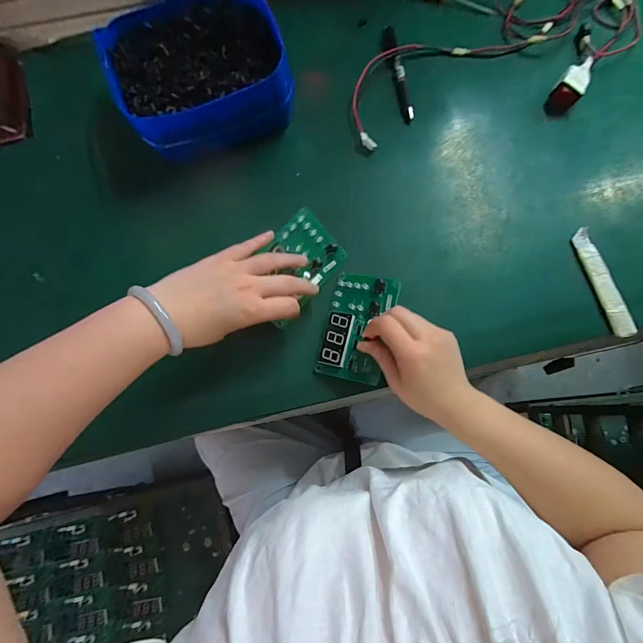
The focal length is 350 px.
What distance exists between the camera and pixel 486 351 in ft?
1.27

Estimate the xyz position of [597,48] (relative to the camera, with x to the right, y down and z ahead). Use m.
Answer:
(0.369, -0.360, 0.453)

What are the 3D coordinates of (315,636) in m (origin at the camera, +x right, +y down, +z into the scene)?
(-0.002, 0.178, 0.185)

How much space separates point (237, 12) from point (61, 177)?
0.30 m

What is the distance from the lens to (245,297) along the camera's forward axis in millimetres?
332

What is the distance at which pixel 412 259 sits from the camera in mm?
440

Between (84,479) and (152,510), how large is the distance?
1.546 feet

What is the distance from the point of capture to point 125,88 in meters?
0.44

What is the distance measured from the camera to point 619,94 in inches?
17.41

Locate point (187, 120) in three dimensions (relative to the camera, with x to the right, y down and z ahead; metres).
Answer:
(-0.149, -0.226, 0.429)

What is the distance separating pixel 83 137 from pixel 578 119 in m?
0.65

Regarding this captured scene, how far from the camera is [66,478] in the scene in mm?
1108

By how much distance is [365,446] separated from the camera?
1.638 ft

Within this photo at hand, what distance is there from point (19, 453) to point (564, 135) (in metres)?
0.65

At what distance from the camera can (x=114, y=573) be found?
0.79 metres

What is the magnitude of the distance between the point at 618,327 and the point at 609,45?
39.1 cm

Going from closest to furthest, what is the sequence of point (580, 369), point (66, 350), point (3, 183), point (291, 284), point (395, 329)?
point (66, 350)
point (395, 329)
point (291, 284)
point (3, 183)
point (580, 369)

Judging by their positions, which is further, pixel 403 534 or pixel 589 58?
pixel 589 58

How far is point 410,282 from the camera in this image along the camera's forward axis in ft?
1.43

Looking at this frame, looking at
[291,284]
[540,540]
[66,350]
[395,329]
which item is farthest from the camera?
[291,284]

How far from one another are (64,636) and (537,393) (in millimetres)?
1511

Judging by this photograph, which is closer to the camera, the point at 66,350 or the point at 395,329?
the point at 66,350

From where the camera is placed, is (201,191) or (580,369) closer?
(201,191)
